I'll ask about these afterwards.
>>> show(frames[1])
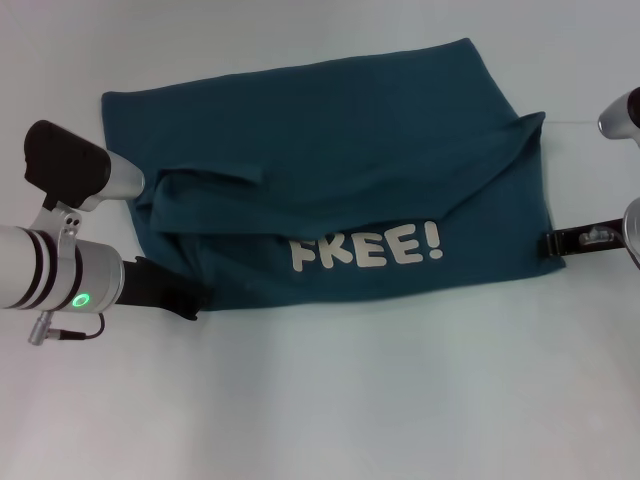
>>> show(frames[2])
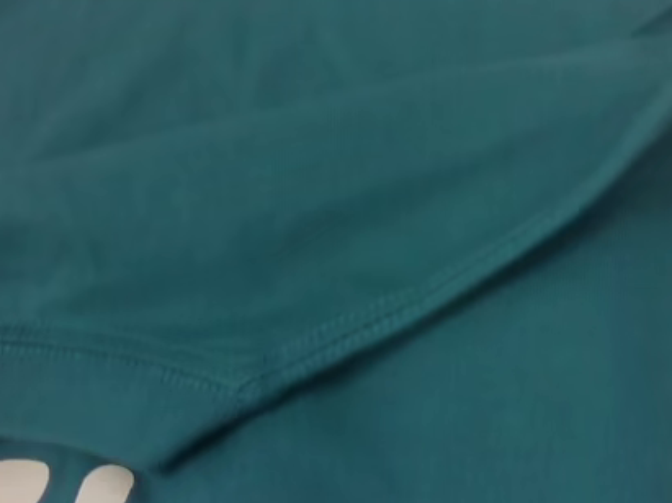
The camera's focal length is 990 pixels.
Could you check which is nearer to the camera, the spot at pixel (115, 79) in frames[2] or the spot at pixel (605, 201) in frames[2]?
the spot at pixel (605, 201) in frames[2]
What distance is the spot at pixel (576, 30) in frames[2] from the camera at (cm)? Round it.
30 cm
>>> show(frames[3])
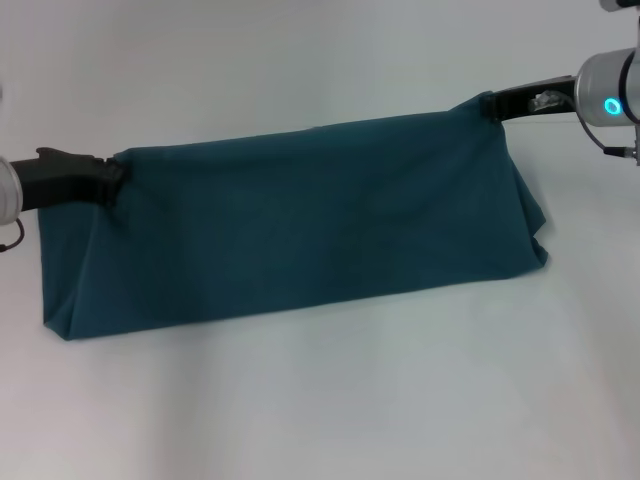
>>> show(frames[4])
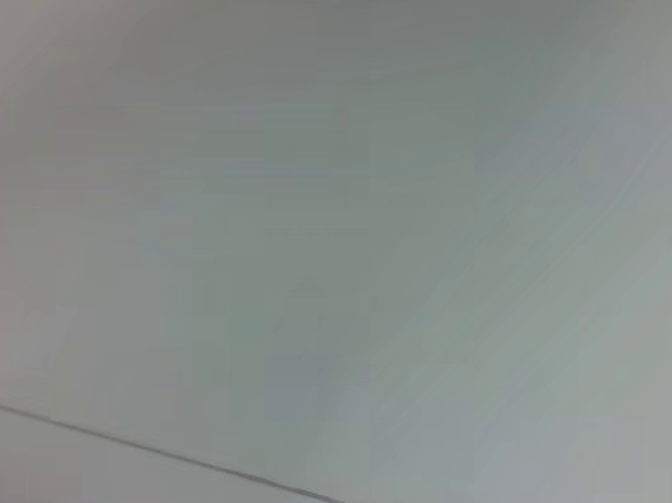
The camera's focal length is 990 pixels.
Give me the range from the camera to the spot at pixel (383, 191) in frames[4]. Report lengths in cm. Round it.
56 cm
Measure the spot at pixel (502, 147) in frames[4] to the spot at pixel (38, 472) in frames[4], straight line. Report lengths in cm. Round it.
32 cm
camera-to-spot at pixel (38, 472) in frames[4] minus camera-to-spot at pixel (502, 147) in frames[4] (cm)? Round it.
-17 cm
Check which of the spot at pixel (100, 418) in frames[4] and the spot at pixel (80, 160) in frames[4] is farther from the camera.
the spot at pixel (80, 160) in frames[4]
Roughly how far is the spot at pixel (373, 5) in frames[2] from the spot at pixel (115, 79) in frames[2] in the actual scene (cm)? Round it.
8 cm
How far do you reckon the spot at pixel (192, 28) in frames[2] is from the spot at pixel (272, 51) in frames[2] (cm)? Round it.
3 cm
